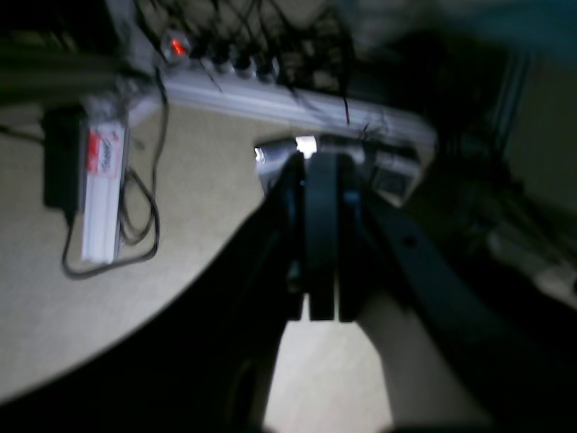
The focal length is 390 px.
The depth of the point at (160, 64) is 712 mm.
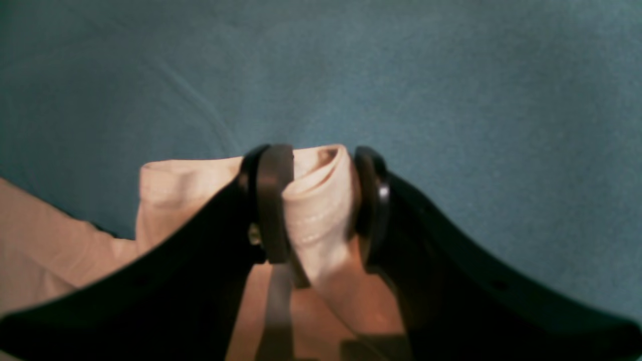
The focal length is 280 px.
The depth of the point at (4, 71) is 179 mm.
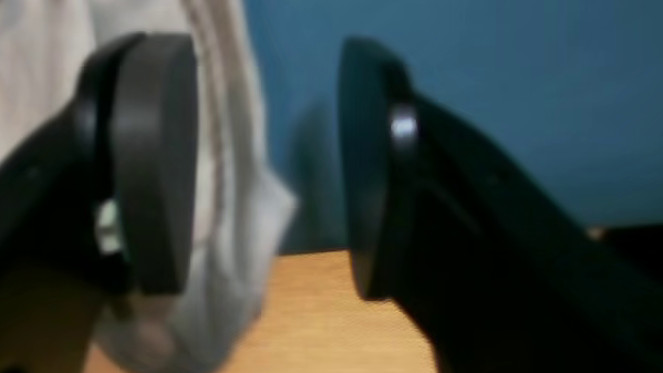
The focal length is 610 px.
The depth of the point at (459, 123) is 92 mm.
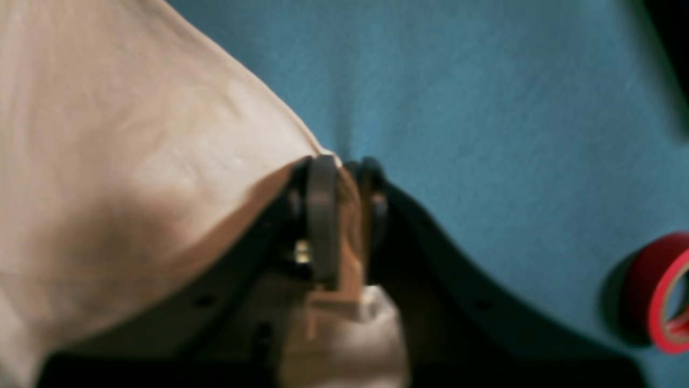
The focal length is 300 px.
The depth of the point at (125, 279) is 108 mm.
